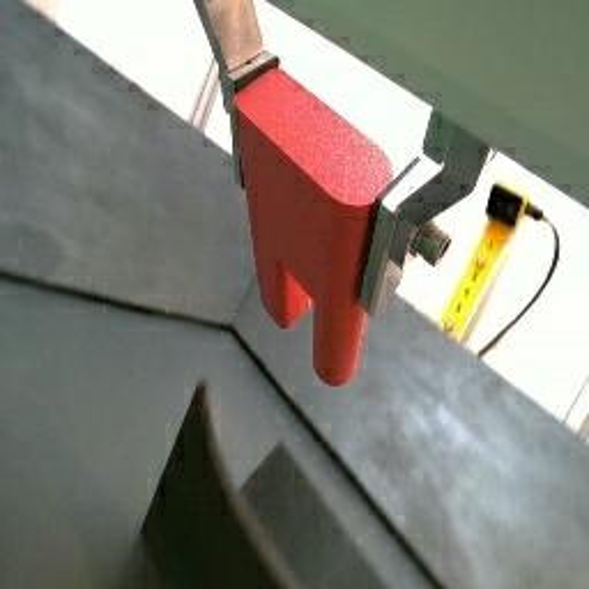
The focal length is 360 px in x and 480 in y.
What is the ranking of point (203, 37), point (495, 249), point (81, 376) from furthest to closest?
point (203, 37) > point (495, 249) > point (81, 376)

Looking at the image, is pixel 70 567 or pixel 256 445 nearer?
pixel 70 567

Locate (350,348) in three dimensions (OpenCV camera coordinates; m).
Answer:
(0.037, 0.023, 0.213)

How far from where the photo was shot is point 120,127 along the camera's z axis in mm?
403

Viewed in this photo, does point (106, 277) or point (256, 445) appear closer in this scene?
point (256, 445)

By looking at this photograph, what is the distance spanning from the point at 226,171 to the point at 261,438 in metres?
0.313

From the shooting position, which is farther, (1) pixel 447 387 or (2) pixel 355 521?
(1) pixel 447 387

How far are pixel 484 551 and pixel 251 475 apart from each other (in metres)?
0.221

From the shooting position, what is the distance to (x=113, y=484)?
0.214 meters

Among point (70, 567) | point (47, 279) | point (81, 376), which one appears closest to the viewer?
point (70, 567)

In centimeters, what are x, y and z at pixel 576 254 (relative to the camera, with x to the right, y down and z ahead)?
(38.4, -4.2, 47.4)

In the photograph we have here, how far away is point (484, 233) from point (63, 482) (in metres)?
0.530

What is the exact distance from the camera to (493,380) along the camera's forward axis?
0.417m

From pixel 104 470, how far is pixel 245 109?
179 millimetres

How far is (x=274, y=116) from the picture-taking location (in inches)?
6.69

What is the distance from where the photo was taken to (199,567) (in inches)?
6.88

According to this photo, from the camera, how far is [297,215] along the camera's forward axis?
172mm

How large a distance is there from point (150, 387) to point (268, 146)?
0.682 ft

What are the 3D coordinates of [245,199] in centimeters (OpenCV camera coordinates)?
(-6.6, -11.3, 55.7)

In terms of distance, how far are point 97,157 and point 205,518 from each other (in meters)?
0.320

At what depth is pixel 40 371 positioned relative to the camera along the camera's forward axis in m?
0.248

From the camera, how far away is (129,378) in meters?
0.300

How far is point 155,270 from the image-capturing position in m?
0.412
